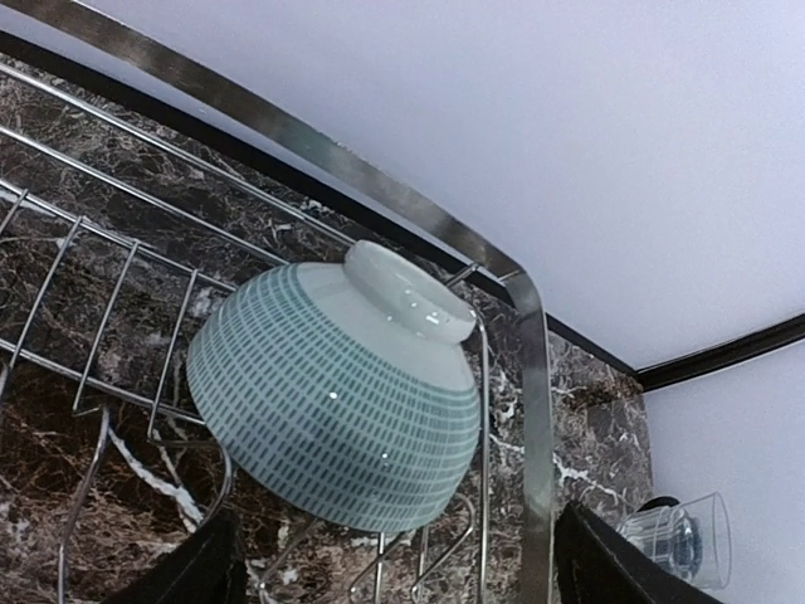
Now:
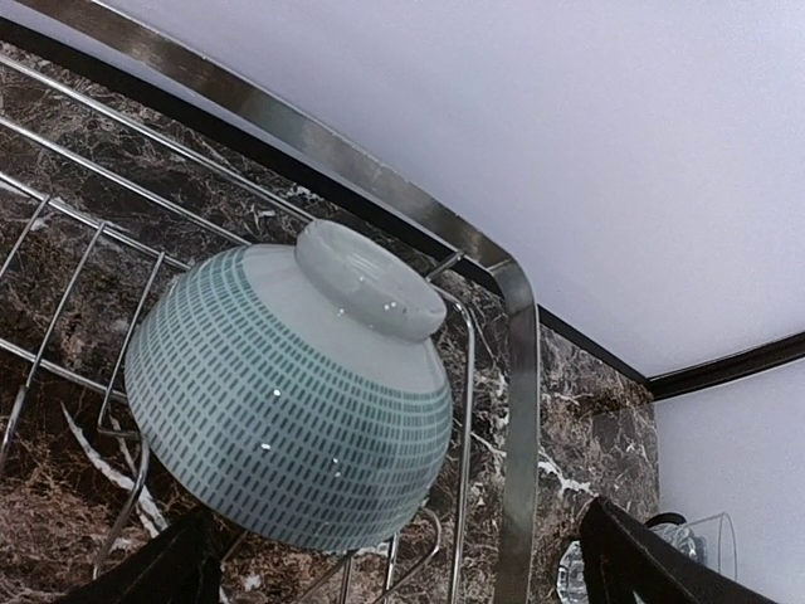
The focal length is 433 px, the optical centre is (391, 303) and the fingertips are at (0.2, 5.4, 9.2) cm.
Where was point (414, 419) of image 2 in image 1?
[458, 412]
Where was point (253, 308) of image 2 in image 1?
[320, 323]
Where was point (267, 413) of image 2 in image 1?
[342, 413]
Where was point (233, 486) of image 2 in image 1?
[311, 479]
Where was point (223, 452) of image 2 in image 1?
[302, 450]
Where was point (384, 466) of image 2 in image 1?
[437, 453]
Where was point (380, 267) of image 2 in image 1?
[416, 281]
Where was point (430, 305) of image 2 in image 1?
[463, 314]
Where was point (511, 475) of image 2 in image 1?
[530, 461]
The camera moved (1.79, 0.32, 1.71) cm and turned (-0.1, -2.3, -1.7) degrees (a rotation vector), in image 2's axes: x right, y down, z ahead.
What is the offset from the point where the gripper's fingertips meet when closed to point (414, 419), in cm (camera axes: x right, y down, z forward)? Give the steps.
Match in image 1: (458, 412)
Lens distortion: small
Without the rotation = (458, 412) rotated by (0.1, 2.3, 1.7) degrees = (473, 414)
Disparity in x = 473 - 414 = 59 px
Pixels from centre = 473 - 391 = 82 px
Depth = (focal length * move right - pixels from centre * move ahead) / disparity = (433 * 1.79 - 82 * 1.71) / 59 = (775.07 - 140.22) / 59 = 634.85 / 59 = 10.8 cm
Right of the camera = (x - centre x) * depth / focal length = (414 - 391) * 10.8 / 433 = 0.6 cm
Down from the camera = (y - centre y) * depth / focal length = (419 - 303) * 10.8 / 433 = 2.9 cm
From the fingertips = (right, down, depth) - fingertips = (0.6, 2.9, 10.8) - (0.2, 5.4, 9.2) = (0.4, -2.5, 1.6) cm
Between the fingers? no
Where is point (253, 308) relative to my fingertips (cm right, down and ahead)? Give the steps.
Match in image 1: (320, 323)
Lens distortion: small
Without the rotation = (320, 323) rotated by (0.1, 2.3, 1.7) degrees = (337, 320)
Disparity in x = 337 - 253 = 84 px
Pixels from centre = 337 - 391 = -54 px
Depth = (focal length * move right - pixels from centre * move ahead) / disparity = (433 * 1.79 - (-54) * 1.71) / 84 = (775.07 - (-92.34)) / 84 = 867.41 / 84 = 10.3 cm
Right of the camera = (x - centre x) * depth / focal length = (253 - 391) * 10.3 / 433 = -3.3 cm
Down from the camera = (y - centre y) * depth / focal length = (308 - 303) * 10.3 / 433 = 0.1 cm
From the fingertips = (right, down, depth) - fingertips = (-3.3, 0.1, 10.3) - (0.2, 5.4, 9.2) = (-3.5, -5.3, 1.1) cm
Between the fingers? no
